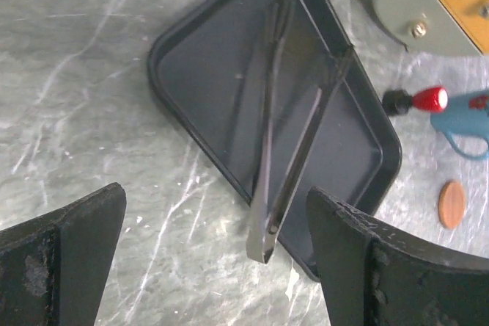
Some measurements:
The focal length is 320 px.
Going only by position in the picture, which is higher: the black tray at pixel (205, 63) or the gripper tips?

The black tray at pixel (205, 63).

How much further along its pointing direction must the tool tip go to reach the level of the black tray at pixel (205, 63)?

7.3 inches.

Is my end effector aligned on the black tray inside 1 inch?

No.

